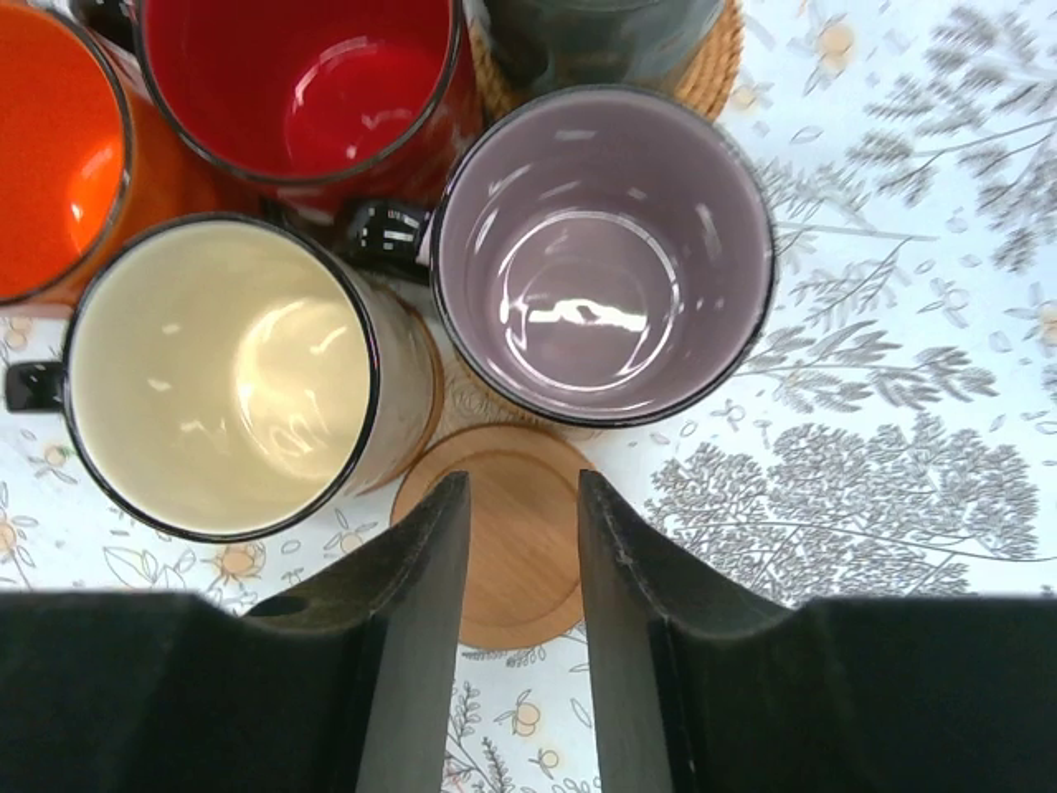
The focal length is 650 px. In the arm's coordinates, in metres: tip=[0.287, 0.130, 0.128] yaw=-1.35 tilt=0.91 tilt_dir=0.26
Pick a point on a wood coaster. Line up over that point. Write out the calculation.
Wood coaster: at (522, 602)
Where the gripper would land: (541, 463)
Offset right in the picture ≈ -0.007 m
Offset up in the picture ≈ -0.055 m
Picture right, in the arm's axes = (cos(yaw), sin(yaw)) = (cos(-1.35), sin(-1.35)) = (0.219, -0.976)
Picture up, in the arm's axes = (-sin(yaw), cos(yaw)) = (0.976, 0.219)
Move = offset right · picture right + offset up · picture up = -0.007 · (0.219, -0.976) + (-0.055) · (0.976, 0.219) = (-0.055, -0.005) m
Target = tip + move = (0.287, 0.130) + (-0.055, -0.005) = (0.232, 0.125) m
Distance to move = √((-0.055)² + (-0.005)²) = 0.055 m
Already lined up (within 0.02 m)? 0.055 ≥ 0.02, so no
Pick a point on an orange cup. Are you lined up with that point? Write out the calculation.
Orange cup: at (96, 169)
Where the gripper would land: (541, 463)
Offset right in the picture ≈ -0.172 m
Offset up in the picture ≈ 0.114 m
Picture right, in the arm's axes = (cos(yaw), sin(yaw)) = (cos(-1.35), sin(-1.35)) = (0.219, -0.976)
Picture up, in the arm's axes = (-sin(yaw), cos(yaw)) = (0.976, 0.219)
Move = offset right · picture right + offset up · picture up = -0.172 · (0.219, -0.976) + 0.114 · (0.976, 0.219) = (0.074, 0.193) m
Target = tip + move = (0.287, 0.130) + (0.074, 0.193) = (0.361, 0.323) m
Distance to move = √(0.074² + 0.193²) = 0.207 m
Lined up (within 0.02 m)? 0.207 ≥ 0.02, so no
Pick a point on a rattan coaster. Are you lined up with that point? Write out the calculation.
Rattan coaster: at (706, 83)
Where the gripper would land: (541, 463)
Offset right in the picture ≈ 0.065 m
Offset up in the picture ≈ 0.149 m
Picture right, in the arm's axes = (cos(yaw), sin(yaw)) = (cos(-1.35), sin(-1.35)) = (0.219, -0.976)
Picture up, in the arm's axes = (-sin(yaw), cos(yaw)) = (0.976, 0.219)
Move = offset right · picture right + offset up · picture up = 0.065 · (0.219, -0.976) + 0.149 · (0.976, 0.219) = (0.160, -0.031) m
Target = tip + move = (0.287, 0.130) + (0.160, -0.031) = (0.447, 0.099) m
Distance to move = √(0.160² + (-0.031)²) = 0.163 m
Lined up (within 0.02 m)? 0.163 ≥ 0.02, so no
